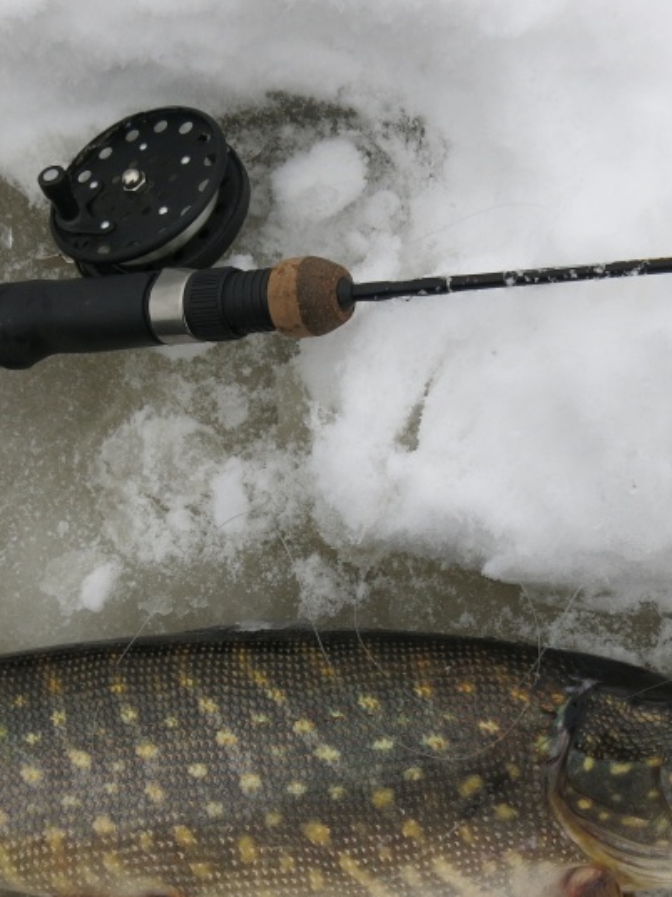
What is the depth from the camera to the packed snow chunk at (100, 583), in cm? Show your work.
Edges: (108, 560), (88, 610)
Actual size across the view ≈ 2.4 cm
Apparent size = √((108 − 88)² + (610 − 560)²) = 54 px
Focal length ≈ 1440 px
Distance = focal length × actual size ÷ apparent size = 1440 × 2.4 ÷ 54 = 64.0 cm
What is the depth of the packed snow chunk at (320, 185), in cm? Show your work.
Edges: (279, 208), (365, 156)
Actual size across the view ≈ 4.3 cm
Apparent size = √((365 − 279)² + (208 − 156)²) = 100 px
Distance = focal length × actual size ÷ apparent size = 1440 × 4.3 ÷ 100 = 61.9 cm
